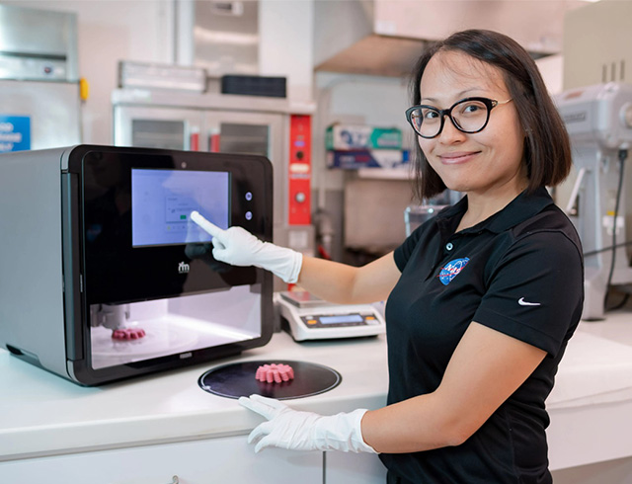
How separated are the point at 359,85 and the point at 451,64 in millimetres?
3403

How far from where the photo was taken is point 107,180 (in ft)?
3.55

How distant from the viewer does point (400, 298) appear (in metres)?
1.06

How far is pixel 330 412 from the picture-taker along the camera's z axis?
1071 mm

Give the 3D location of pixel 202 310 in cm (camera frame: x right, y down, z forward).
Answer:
(-29, 18, 147)

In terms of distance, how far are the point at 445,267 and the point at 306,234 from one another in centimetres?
266

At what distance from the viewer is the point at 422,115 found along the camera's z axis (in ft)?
3.55

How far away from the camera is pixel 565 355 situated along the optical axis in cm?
139

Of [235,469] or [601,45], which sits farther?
[601,45]

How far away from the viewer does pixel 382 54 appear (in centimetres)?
371

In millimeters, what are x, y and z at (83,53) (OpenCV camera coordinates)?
(-1488, -1204, 3674)

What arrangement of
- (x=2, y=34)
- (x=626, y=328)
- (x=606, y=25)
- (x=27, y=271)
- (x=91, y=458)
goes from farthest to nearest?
(x=2, y=34), (x=606, y=25), (x=626, y=328), (x=27, y=271), (x=91, y=458)

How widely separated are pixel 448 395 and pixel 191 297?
0.82 metres

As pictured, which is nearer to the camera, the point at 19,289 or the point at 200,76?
the point at 19,289

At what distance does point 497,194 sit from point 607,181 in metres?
1.13

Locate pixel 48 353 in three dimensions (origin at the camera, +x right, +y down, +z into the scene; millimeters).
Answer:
(-513, 213, 1103)

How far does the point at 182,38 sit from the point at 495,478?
11.9 ft

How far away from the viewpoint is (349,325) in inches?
57.8

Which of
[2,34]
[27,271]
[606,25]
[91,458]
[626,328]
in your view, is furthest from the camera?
[2,34]

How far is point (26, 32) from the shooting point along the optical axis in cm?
326

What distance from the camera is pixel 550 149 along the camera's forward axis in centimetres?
98

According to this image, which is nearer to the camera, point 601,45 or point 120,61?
point 601,45

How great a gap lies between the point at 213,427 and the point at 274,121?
2.78 meters
